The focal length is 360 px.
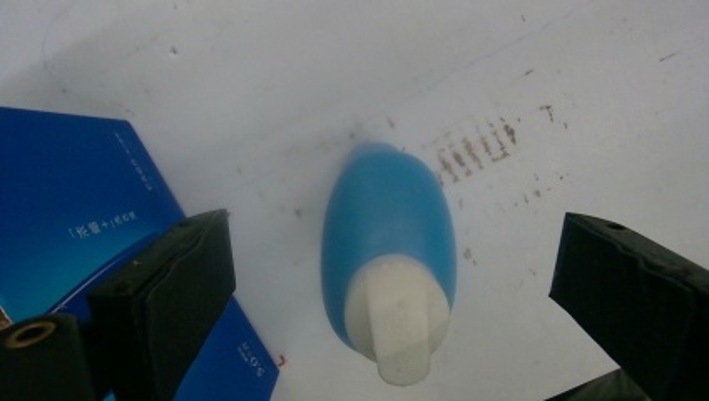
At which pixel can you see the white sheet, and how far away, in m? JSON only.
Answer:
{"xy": [276, 92], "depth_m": 0.280}

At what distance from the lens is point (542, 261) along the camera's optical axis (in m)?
0.307

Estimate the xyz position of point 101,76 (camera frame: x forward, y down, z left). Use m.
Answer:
(0.278, -0.097, 0.196)

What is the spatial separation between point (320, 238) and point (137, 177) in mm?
142

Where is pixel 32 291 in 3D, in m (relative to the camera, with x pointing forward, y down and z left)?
(0.153, 0.038, 0.136)

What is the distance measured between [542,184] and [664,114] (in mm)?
108

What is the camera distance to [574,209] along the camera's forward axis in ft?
0.979

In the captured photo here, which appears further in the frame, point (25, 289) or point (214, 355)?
point (214, 355)

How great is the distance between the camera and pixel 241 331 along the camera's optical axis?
29.4cm

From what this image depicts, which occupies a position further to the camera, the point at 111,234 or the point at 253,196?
the point at 253,196

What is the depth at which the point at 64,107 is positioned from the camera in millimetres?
282

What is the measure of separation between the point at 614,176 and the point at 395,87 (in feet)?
0.633

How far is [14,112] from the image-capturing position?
0.188m

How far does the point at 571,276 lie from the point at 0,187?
226 millimetres

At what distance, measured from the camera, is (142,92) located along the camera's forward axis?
28.0cm

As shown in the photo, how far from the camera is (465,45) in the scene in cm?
27.5

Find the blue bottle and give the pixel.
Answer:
[388,251]

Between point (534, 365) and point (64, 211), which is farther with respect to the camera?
point (534, 365)

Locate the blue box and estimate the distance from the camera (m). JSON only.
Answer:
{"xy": [74, 208], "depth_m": 0.193}

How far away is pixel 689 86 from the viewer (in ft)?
0.921
